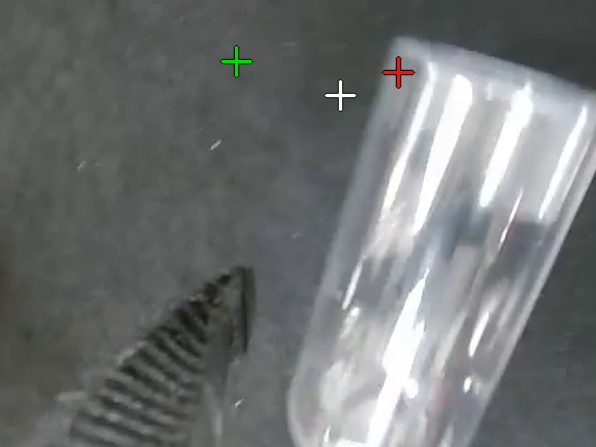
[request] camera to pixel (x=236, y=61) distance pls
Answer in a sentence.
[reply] Along the camera's viewing axis, pixel (x=236, y=61) is 166mm out.
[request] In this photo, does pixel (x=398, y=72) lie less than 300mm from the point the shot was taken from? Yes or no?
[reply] Yes.
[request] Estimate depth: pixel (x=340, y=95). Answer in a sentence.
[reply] Along the camera's viewing axis, pixel (x=340, y=95) is 162mm out.
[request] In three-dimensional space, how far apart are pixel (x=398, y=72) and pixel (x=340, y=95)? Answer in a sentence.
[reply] A string stretched from pixel (x=398, y=72) to pixel (x=340, y=95) would measure 16mm.
